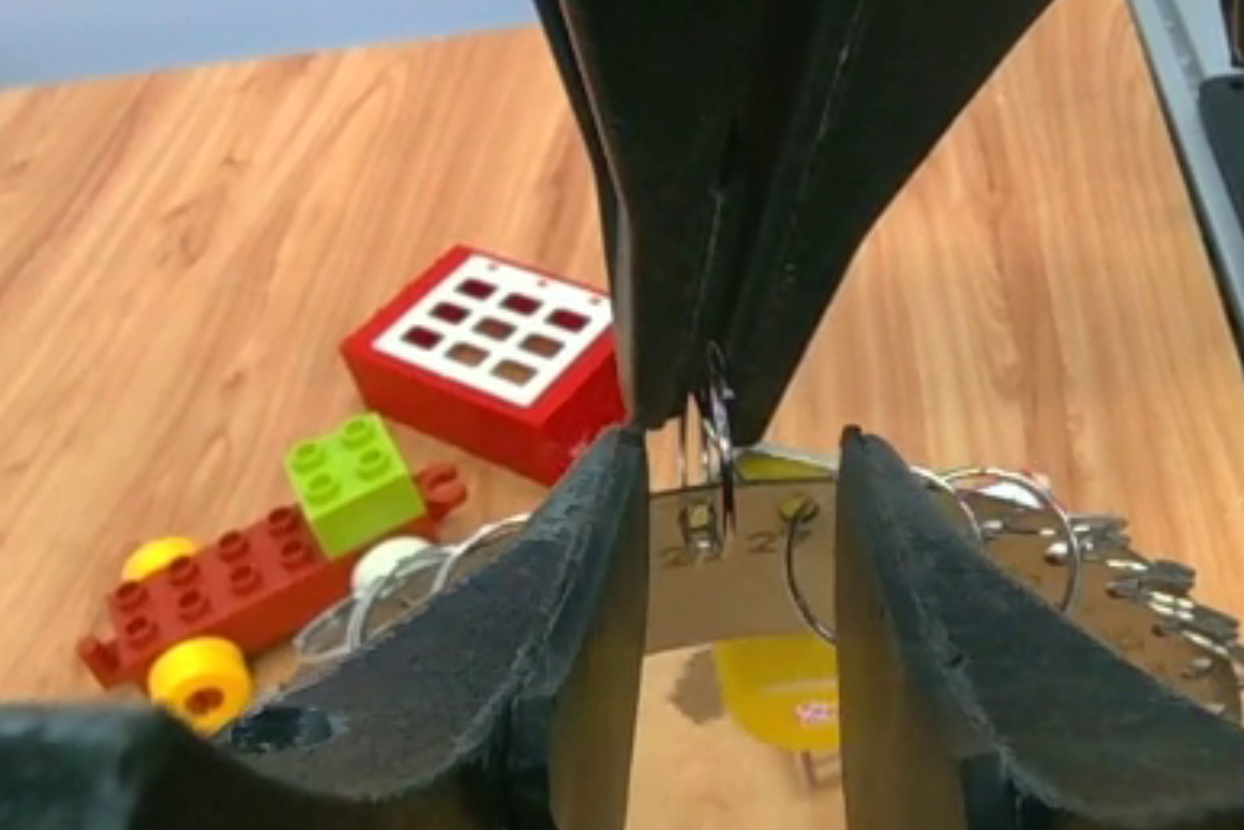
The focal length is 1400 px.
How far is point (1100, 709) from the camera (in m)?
0.079
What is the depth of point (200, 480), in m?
0.496
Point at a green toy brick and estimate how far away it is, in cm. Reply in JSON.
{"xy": [358, 497], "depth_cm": 41.2}
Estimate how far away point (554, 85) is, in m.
0.675
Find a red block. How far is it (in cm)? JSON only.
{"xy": [480, 358], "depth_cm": 47.1}
